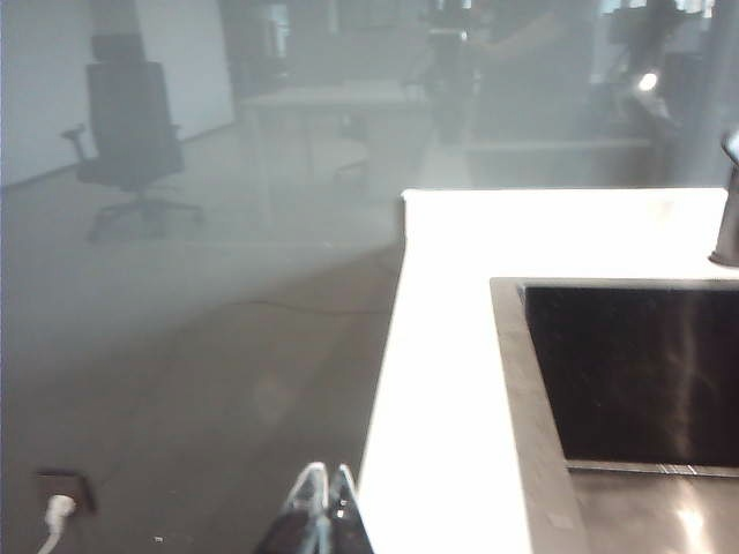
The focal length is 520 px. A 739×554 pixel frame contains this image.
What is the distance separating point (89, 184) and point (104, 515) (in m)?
0.59

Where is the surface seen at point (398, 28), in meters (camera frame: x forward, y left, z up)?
(0.553, -0.020, 0.263)

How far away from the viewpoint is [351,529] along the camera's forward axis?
0.264 ft

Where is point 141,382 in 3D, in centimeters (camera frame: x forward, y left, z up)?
(77.8, 35.2, -15.4)

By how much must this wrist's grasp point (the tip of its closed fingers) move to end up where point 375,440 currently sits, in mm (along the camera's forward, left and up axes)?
(208, -7, -56)

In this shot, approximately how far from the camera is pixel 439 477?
0.28 meters

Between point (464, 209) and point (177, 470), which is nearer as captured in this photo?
point (464, 209)

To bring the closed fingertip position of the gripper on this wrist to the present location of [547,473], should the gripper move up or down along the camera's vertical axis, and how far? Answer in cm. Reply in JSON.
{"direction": "down", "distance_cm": 6.2}

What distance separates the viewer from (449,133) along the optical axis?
0.59 metres

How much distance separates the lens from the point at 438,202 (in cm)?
61.2

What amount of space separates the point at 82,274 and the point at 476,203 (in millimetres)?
532

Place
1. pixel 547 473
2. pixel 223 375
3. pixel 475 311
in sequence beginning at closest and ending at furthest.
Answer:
pixel 547 473, pixel 475 311, pixel 223 375

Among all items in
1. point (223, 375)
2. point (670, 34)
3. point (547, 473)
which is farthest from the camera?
point (223, 375)

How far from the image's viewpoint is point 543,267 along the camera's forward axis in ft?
1.79

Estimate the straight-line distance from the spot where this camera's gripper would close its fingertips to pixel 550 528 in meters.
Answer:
0.18

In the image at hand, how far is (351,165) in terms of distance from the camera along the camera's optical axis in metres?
0.62

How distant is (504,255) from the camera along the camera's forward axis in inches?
22.91

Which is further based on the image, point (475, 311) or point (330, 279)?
point (330, 279)

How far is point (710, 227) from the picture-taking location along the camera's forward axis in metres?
0.57

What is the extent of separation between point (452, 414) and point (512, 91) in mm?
389

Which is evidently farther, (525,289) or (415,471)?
(525,289)

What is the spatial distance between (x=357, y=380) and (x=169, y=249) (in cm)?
30.8

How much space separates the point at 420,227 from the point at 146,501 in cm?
66.3

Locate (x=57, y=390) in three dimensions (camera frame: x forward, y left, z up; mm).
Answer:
(801, 490, -171)

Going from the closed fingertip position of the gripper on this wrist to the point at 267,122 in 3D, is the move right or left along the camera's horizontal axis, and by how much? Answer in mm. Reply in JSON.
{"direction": "left", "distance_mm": 120}

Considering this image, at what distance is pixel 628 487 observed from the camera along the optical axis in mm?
536

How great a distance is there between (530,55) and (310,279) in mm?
366
